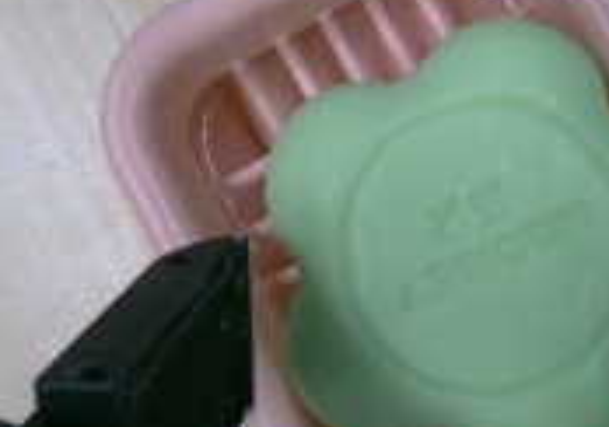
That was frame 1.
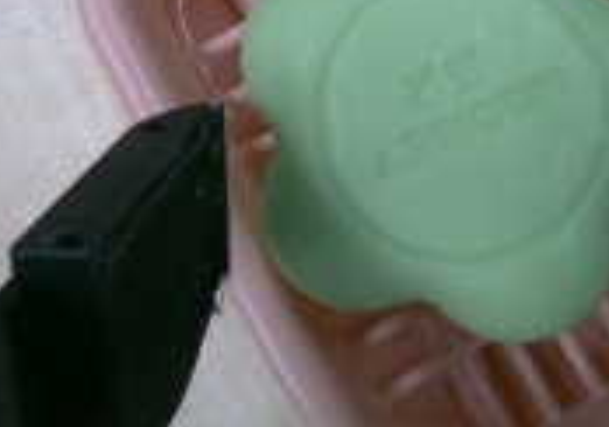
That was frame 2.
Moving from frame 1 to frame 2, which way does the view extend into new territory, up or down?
Down
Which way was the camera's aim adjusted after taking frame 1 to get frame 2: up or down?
Down
